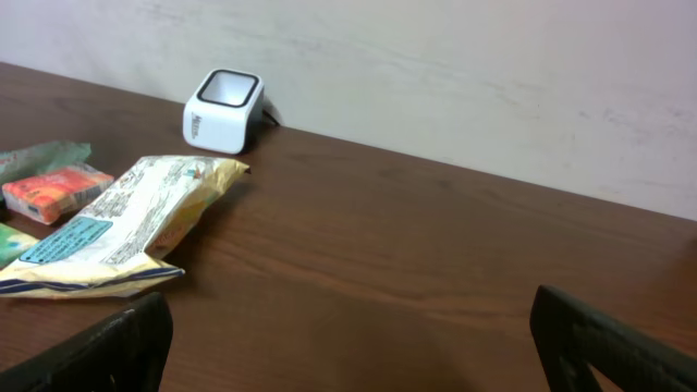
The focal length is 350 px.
If the image were spun half a turn in its own plane, would the packet at (90,261) lie to the right or left of the white barcode scanner?
A) right
B) left
A) right
If both were the same real size, which would look bigger in the photo: the white barcode scanner or the packet at (90,261)?
A) the white barcode scanner
B) the packet
B) the packet
Suppose someone insists the packet at (90,261) is not closer to the camera than the white barcode scanner. Are they right or wrong?
A) wrong
B) right
A) wrong
A scan reads the image's pixels row by row starting from the bottom. Which does it reach first, the white barcode scanner or the packet at (90,261)?
A) the packet
B) the white barcode scanner
A) the packet
Starting at the packet at (90,261) in the picture, which direction, right or left, leads horizontally to the white barcode scanner?
A) right
B) left
A) right
Tapping the snack bag at (49,195) on its right edge sends it which way, away from the centre or toward the centre of the image?
A) toward the centre
B) away from the centre
B) away from the centre
